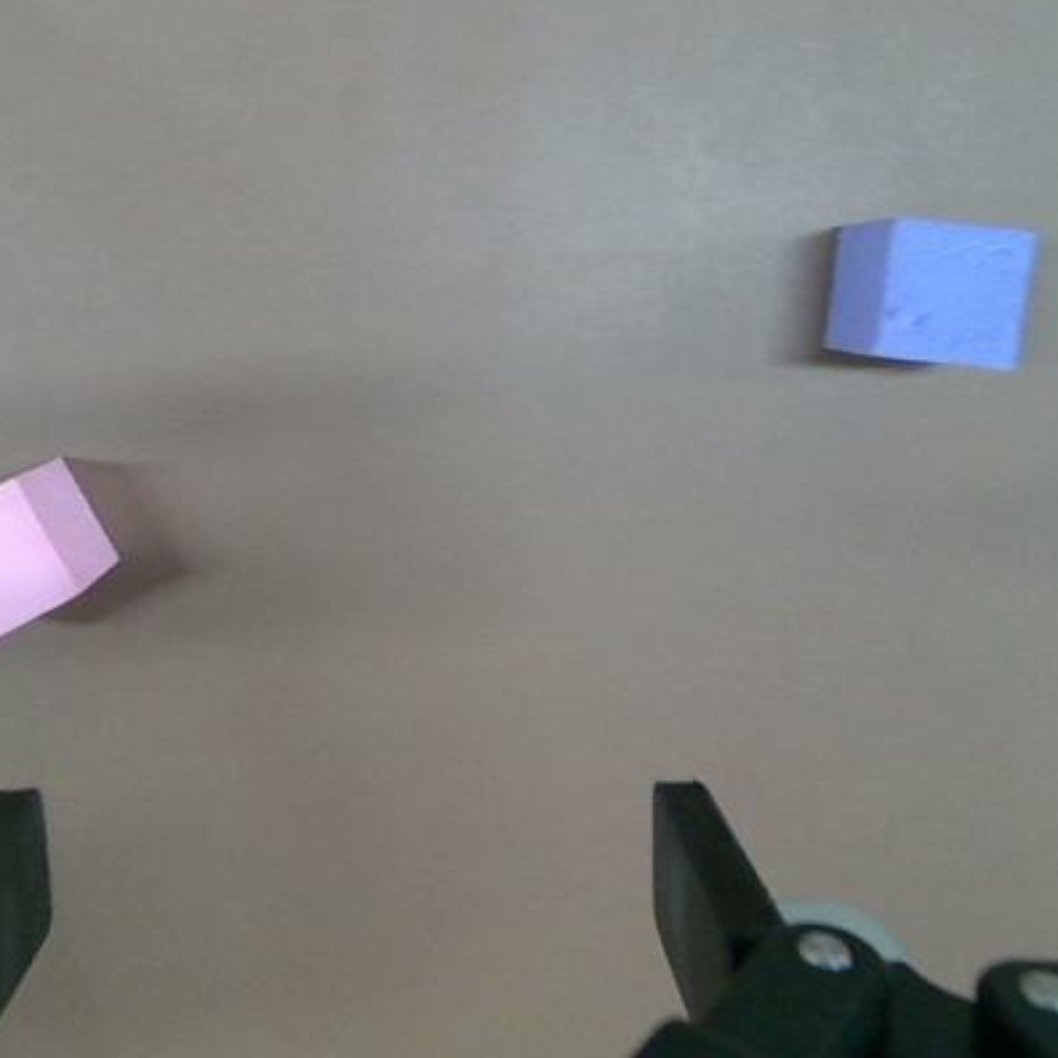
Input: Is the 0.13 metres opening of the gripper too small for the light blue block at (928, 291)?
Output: Nope.
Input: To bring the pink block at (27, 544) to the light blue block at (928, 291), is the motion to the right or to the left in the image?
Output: Right.
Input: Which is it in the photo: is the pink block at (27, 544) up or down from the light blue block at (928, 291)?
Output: Down.
